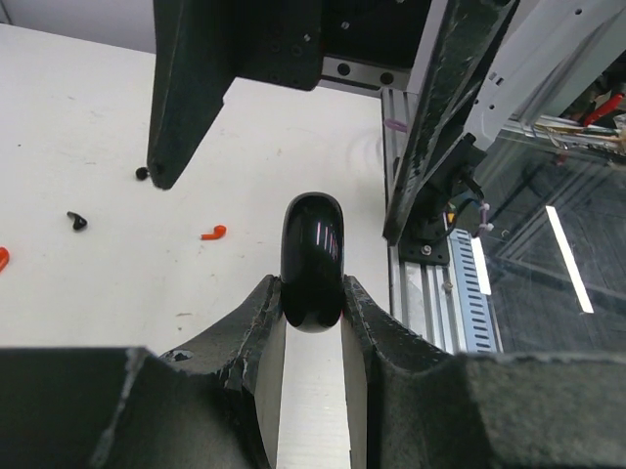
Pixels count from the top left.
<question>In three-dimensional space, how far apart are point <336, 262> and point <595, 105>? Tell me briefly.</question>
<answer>The direct distance between point <336, 262> and point <595, 105> works out to 0.923m.</answer>
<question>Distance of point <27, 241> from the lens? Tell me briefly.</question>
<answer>Point <27, 241> lies at roughly 0.433m from the camera.</answer>
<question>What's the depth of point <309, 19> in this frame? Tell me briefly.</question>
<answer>Point <309, 19> has a depth from the camera of 0.152m.</answer>
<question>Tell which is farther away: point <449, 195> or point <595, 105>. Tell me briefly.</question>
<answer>In this photo, of point <449, 195> and point <595, 105>, the more distant one is point <595, 105>.</answer>
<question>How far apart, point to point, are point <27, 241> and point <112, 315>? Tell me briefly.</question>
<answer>The direct distance between point <27, 241> and point <112, 315> works out to 0.142m.</answer>
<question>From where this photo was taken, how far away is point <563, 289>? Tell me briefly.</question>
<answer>From the viewpoint of this photo, point <563, 289> is 0.531m away.</answer>
